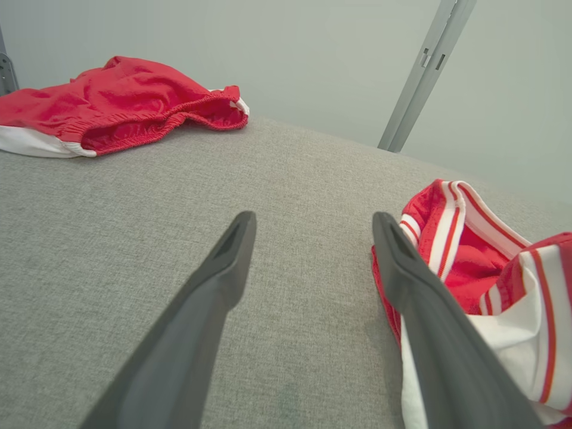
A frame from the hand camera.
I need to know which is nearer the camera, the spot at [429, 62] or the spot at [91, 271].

the spot at [91, 271]

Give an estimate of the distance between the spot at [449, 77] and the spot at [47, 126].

69.5 cm

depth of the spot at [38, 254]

18.4 cm

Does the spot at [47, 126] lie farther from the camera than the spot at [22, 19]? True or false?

false

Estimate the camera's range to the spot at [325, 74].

64.0 cm

